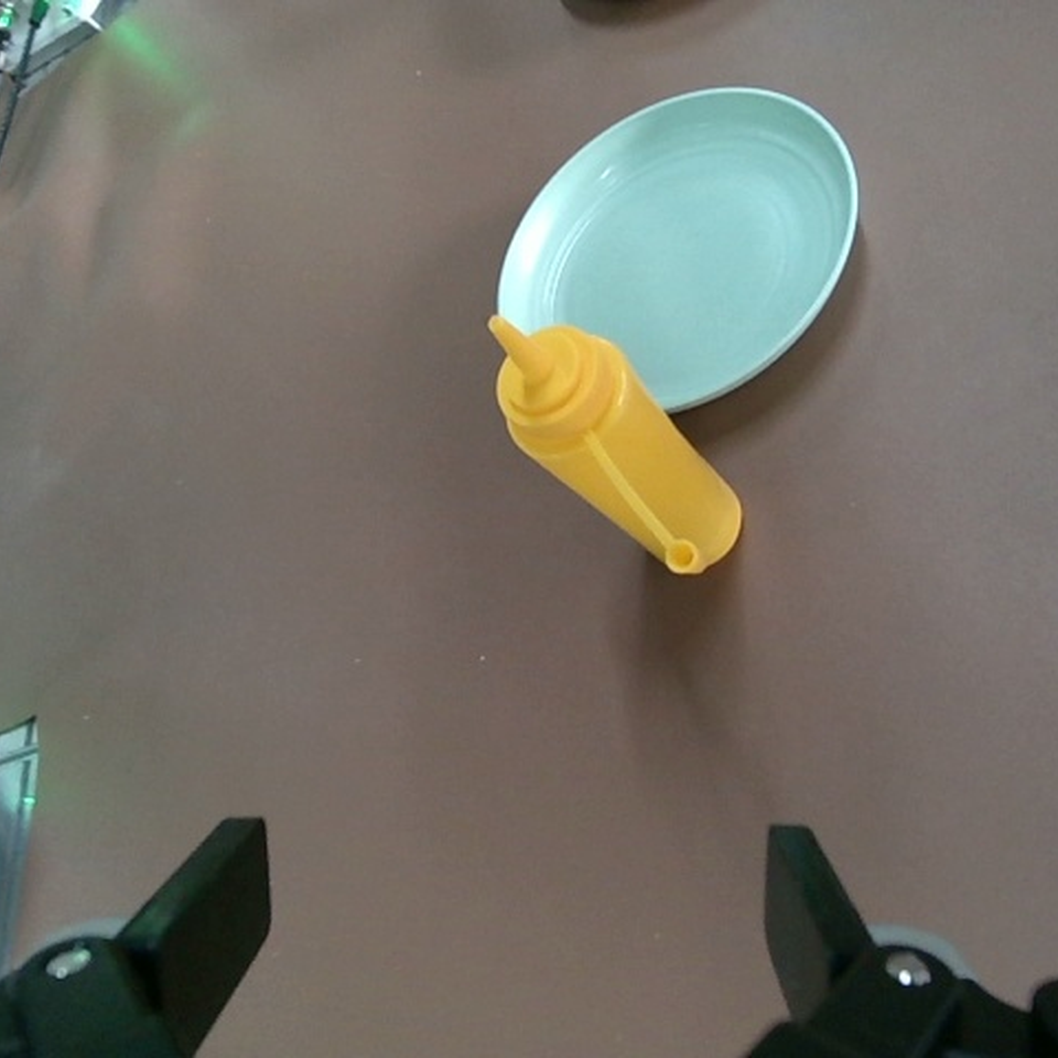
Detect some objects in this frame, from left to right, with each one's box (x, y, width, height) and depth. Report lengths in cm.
yellow squeeze bottle: [489, 315, 252, 258], 27.2 cm
light green plate: [498, 88, 359, 322], 45.6 cm

